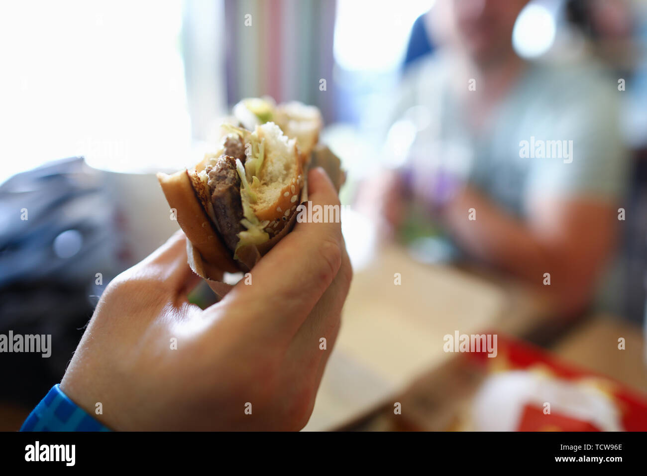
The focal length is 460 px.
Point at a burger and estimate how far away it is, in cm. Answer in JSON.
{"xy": [245, 182], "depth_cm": 24.7}
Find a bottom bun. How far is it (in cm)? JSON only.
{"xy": [196, 221], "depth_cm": 25.1}
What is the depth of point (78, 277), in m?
0.356
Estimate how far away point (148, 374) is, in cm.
21.0
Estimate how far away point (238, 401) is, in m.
0.210
